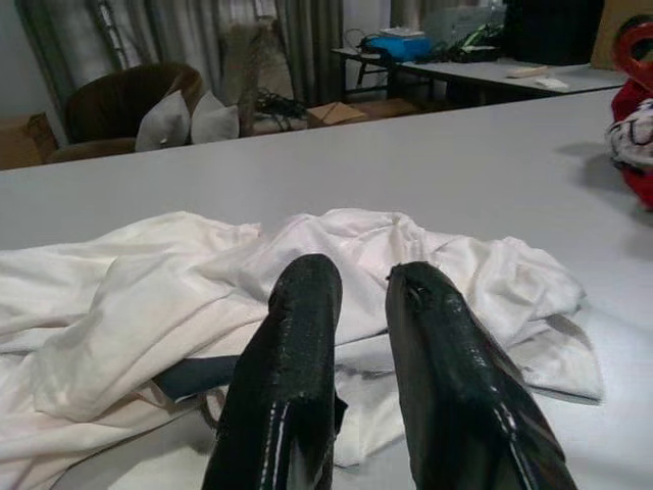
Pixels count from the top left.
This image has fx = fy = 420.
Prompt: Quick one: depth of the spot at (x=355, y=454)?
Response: 0.218 m

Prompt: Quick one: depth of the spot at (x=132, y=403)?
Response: 0.231 m

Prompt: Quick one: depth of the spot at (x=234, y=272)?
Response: 0.281 m

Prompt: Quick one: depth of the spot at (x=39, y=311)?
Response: 0.313 m

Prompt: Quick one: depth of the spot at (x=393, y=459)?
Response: 0.218 m

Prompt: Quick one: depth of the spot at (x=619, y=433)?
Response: 0.225 m

